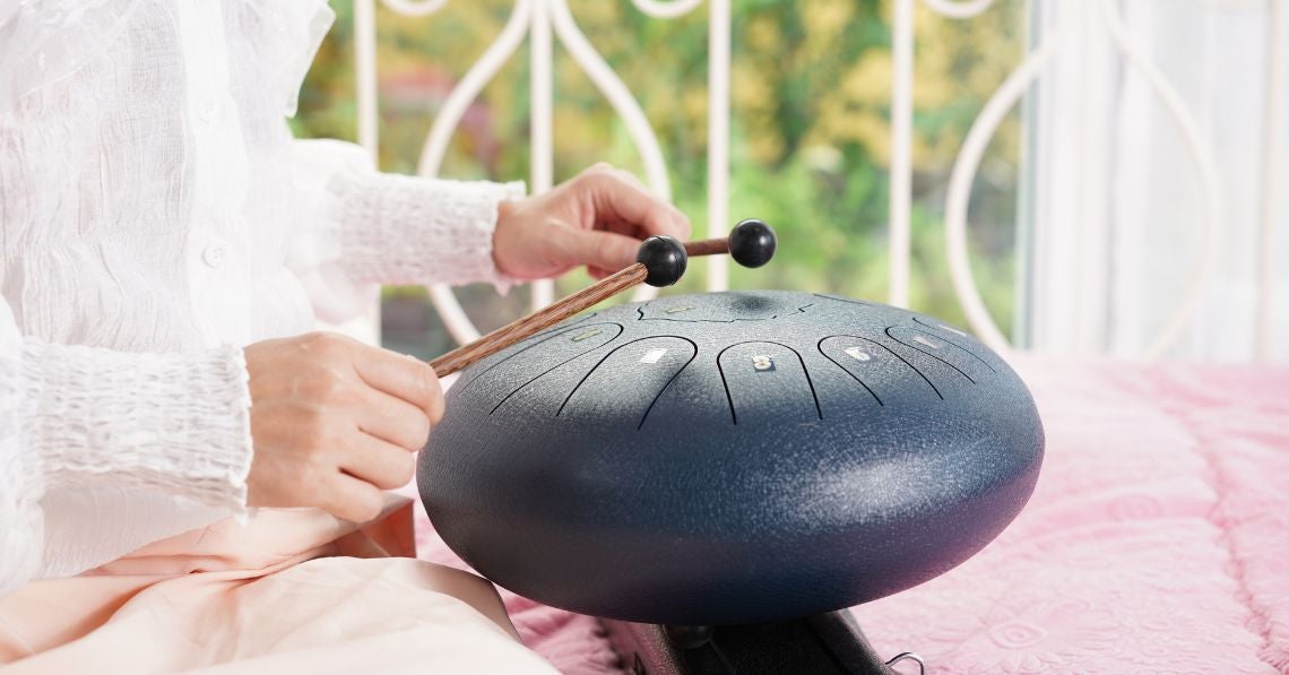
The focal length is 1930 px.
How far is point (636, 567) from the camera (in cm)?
88.2
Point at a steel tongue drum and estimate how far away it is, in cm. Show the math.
Position in the image: (733, 455)
Opposite edges: (417, 475), (1041, 440)
Size in pixels = √((1041 − 417)² + (475 − 440)²) = 625 px
Actual size ≈ 29.0 cm
Depth = focal length × actual size ÷ size in pixels = 1930 × 29.0 ÷ 625 = 89.6 cm
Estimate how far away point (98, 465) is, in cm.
85.2
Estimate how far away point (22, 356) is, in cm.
85.3
